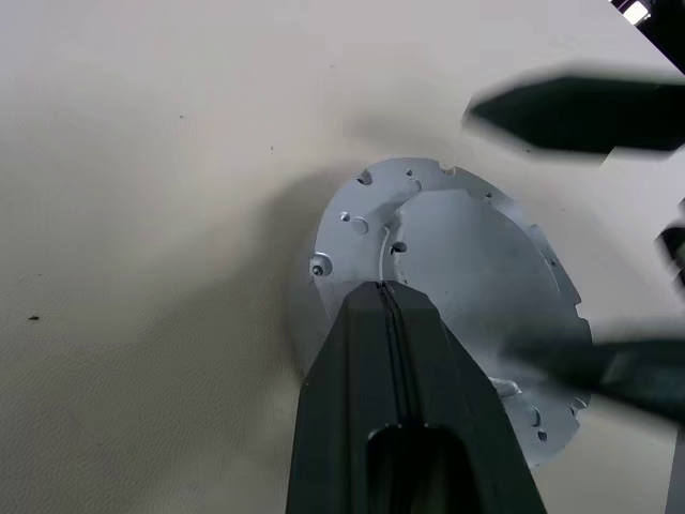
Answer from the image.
lens-to-point (243, 490) distance: 101 millimeters
distance camera to point (99, 419): 95 millimeters
point (244, 390) depth from viewpoint: 111 millimeters
point (429, 377) distance from lens: 62 millimeters
camera-to-point (268, 360) distance: 118 millimeters
